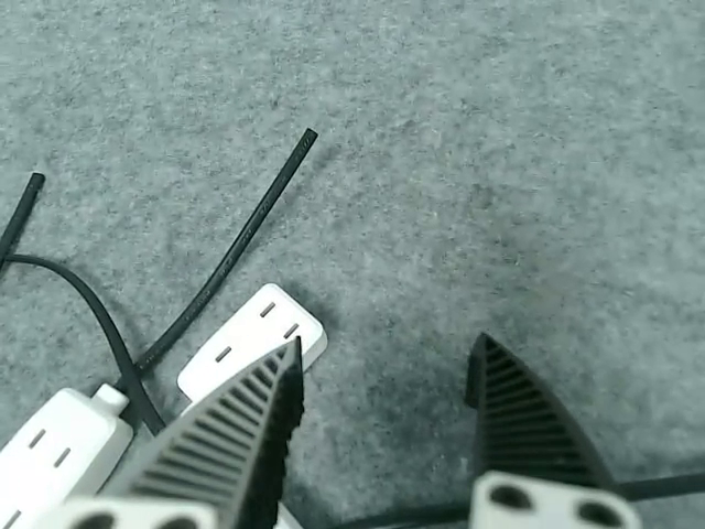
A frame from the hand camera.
> How far does the camera sit from pixel <505, 50>? Answer in centimeters. Answer in JSON.
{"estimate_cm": 24.9}
> Estimate, in the real 3D scene, the distance from the side outlet at <251, 338> to pixel <140, 230>. Answer in centimeters. Answer in JSON.
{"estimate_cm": 8.4}
> Say which is more distant from the camera: pixel <485, 330> or pixel <140, 230>. Answer in JSON.
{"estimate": "pixel <140, 230>"}
> How far back from the lens is the side outlet at <251, 338>? Answer in centimeters. Answer in JSON.
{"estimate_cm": 17.5}
